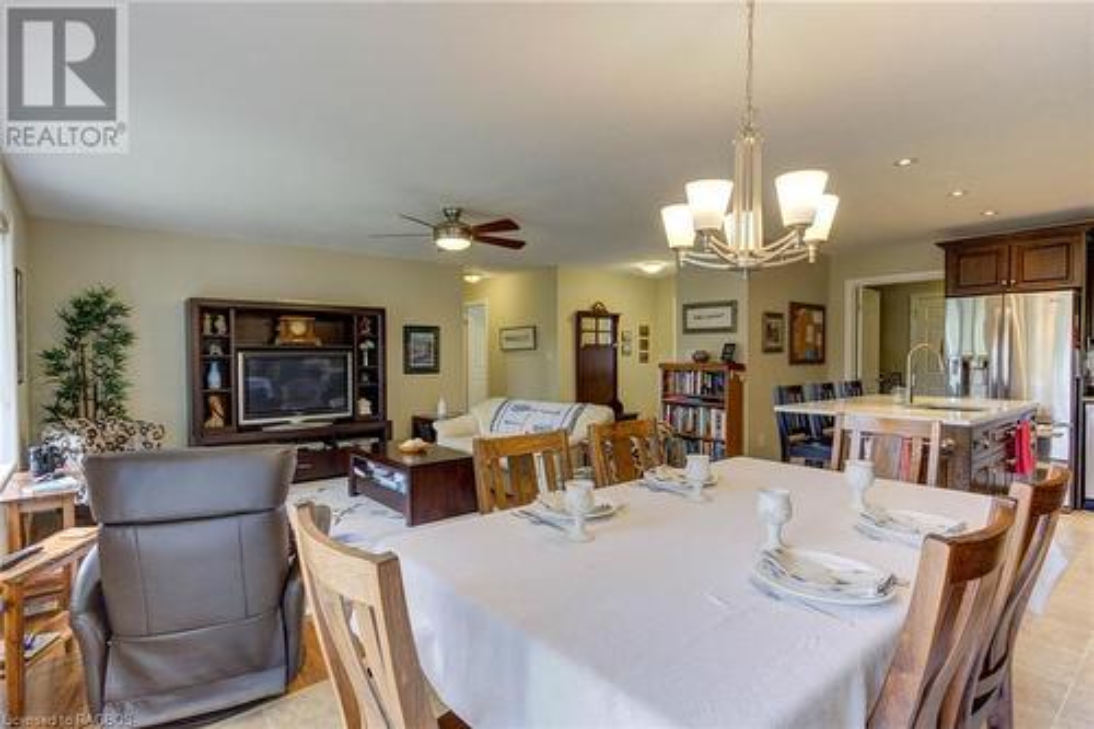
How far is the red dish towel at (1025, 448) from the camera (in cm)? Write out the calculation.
Endpoints: (1025, 419), (1025, 477)
Real size ≈ 38.6 cm
Size in pixels = 477 − 419 = 58 px
Focal length ≈ 590 px
Depth = focal length × real size / size in pixels = 590 × 38.6 / 58 = 392.7 cm
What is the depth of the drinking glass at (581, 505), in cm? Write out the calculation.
Endpoints: (579, 479), (579, 540)
Real size ≈ 16.6 cm
Size in pixels = 540 − 479 = 61 px
Depth = focal length × real size / size in pixels = 590 × 16.6 / 61 = 160.6 cm
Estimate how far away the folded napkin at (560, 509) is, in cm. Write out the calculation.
Endpoints: (531, 506), (618, 506)
Real size ≈ 26.8 cm
Size in pixels = 618 − 531 = 87 px
Depth = focal length × real size / size in pixels = 590 × 26.8 / 87 = 181.7 cm
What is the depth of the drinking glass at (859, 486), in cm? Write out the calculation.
Endpoints: (859, 459), (859, 512)
Real size ≈ 17.0 cm
Size in pixels = 512 − 459 = 53 px
Depth = focal length × real size / size in pixels = 590 × 17.0 / 53 = 189.2 cm
